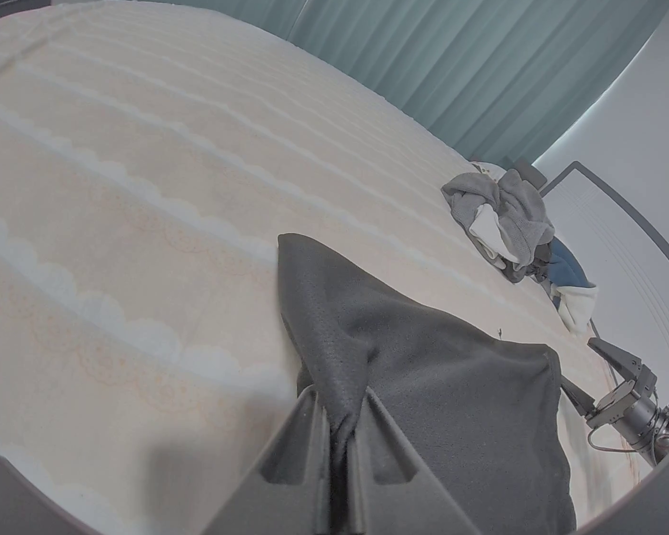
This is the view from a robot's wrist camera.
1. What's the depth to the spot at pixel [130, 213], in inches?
4.5 inches.
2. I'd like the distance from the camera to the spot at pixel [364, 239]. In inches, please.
8.4 inches.
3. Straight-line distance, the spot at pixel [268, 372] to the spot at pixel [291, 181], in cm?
16.1 centimeters.
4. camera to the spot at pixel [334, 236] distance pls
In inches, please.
7.7 inches.
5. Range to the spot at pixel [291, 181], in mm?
210 millimeters.
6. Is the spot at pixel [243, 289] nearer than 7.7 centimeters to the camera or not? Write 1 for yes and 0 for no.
0
